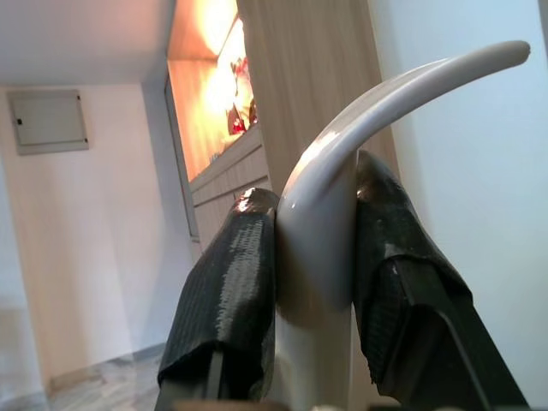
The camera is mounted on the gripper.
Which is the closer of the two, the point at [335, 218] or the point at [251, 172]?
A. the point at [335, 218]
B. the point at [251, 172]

A

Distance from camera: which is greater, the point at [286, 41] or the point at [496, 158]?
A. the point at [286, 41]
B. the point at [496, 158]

A

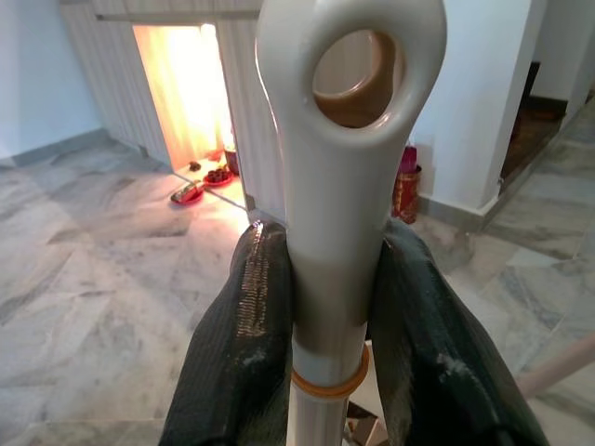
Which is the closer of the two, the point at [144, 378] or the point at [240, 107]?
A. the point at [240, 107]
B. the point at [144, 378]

B

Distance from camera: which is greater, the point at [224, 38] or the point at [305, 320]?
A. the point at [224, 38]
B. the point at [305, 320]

A

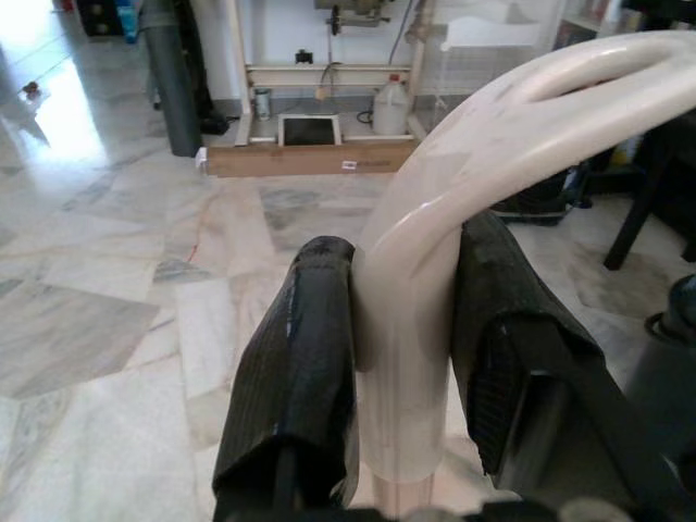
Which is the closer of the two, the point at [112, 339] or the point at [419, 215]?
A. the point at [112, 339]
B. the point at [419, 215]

B

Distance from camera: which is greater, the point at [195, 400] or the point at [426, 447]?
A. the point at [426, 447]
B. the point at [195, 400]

B

